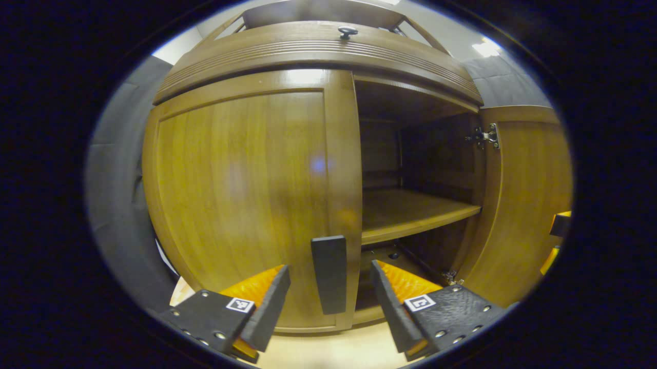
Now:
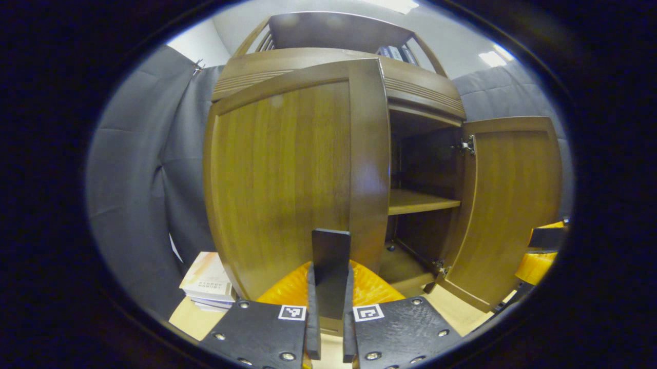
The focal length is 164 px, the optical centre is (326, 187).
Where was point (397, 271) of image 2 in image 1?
hidden
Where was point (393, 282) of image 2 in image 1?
hidden
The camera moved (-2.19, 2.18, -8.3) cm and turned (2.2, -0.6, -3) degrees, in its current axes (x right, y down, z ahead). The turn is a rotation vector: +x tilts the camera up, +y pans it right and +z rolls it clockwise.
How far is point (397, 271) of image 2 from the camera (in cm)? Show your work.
Match in image 1: hidden, so can't triangulate
Depth ≈ 37.9 cm
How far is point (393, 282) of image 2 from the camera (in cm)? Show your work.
Match in image 1: hidden, so can't triangulate
Depth ≈ 32.4 cm
